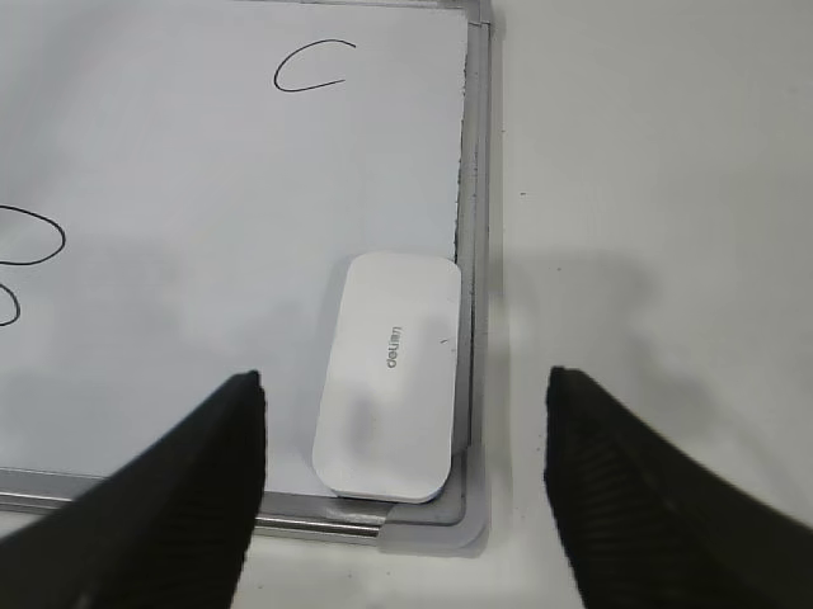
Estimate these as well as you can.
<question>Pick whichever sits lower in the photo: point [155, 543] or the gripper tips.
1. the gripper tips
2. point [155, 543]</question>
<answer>2</answer>
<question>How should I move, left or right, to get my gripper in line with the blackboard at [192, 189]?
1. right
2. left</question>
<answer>2</answer>
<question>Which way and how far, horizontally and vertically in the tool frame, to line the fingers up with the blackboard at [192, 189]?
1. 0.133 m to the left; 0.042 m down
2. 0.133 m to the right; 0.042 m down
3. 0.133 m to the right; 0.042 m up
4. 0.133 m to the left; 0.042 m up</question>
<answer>1</answer>
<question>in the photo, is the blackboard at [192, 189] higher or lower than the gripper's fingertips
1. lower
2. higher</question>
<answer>2</answer>
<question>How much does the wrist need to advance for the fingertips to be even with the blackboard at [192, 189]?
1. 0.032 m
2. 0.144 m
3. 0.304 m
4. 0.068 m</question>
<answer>3</answer>
